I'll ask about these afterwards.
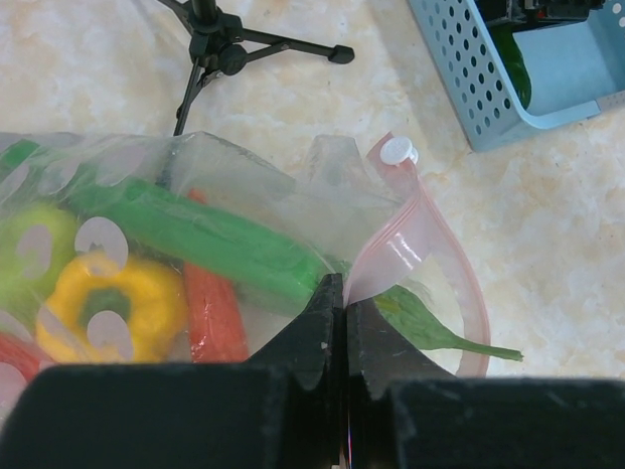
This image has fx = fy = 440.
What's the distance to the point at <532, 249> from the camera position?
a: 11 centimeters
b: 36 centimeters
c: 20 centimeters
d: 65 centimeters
b: 36 centimeters
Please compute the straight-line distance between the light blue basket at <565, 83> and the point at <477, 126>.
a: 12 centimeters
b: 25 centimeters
a: 12 centimeters
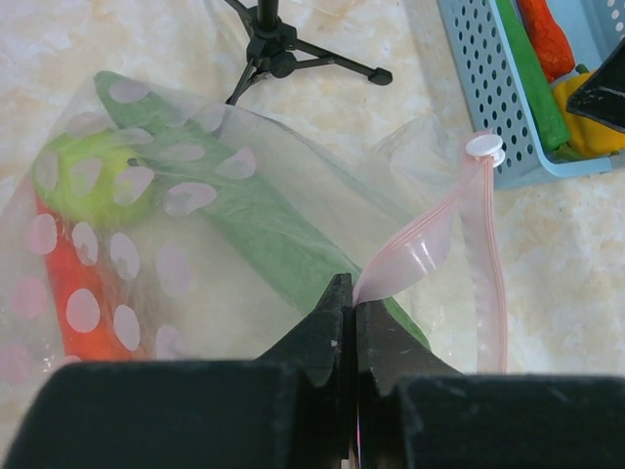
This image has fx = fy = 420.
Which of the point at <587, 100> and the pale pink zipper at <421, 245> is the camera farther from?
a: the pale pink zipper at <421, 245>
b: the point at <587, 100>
b: the point at <587, 100>
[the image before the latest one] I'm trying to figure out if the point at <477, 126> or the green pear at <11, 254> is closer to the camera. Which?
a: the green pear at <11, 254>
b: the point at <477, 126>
a: the green pear at <11, 254>
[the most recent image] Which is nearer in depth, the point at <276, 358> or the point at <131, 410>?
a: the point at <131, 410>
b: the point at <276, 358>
a: the point at <131, 410>
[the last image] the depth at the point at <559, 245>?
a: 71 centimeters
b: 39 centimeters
b: 39 centimeters
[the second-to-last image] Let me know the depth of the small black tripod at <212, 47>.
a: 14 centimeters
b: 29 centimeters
b: 29 centimeters
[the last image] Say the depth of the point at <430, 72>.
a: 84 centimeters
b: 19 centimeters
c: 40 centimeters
c: 40 centimeters
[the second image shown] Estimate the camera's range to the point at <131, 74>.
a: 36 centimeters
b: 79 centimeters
a: 36 centimeters
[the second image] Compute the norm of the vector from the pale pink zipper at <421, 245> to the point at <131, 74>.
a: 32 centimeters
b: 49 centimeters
a: 32 centimeters
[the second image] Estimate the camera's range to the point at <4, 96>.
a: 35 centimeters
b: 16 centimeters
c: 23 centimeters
a: 35 centimeters
